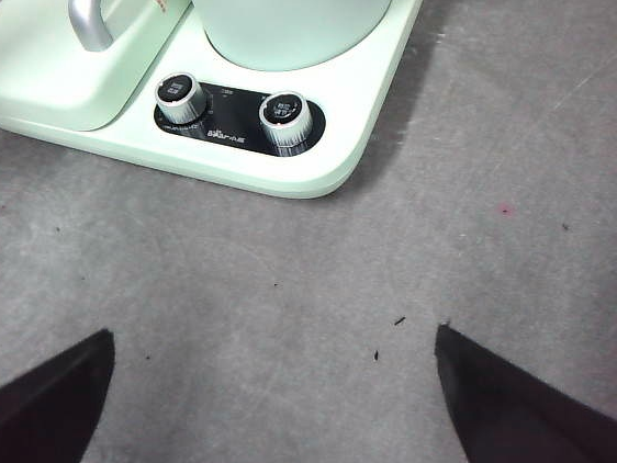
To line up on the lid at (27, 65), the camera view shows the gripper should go up.
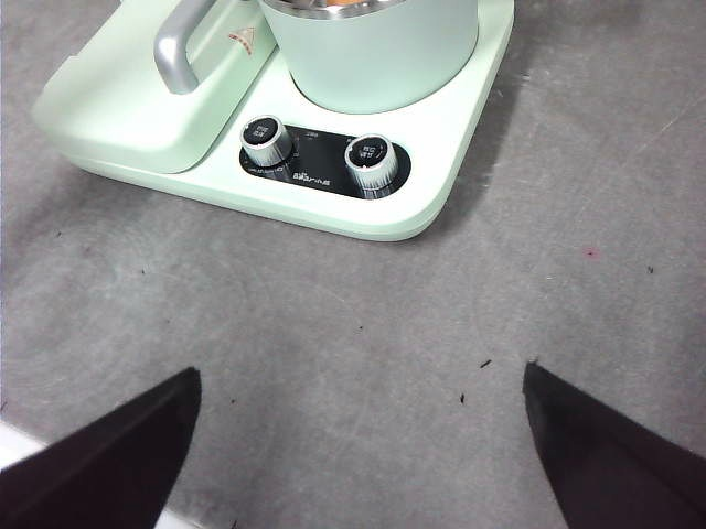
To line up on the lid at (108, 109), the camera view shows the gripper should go up.
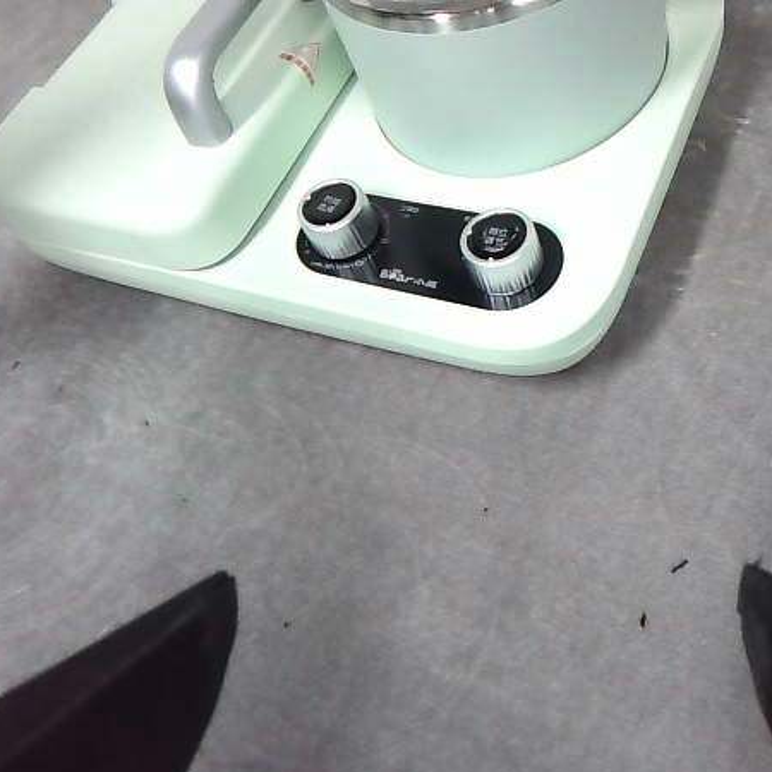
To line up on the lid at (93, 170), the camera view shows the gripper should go up.
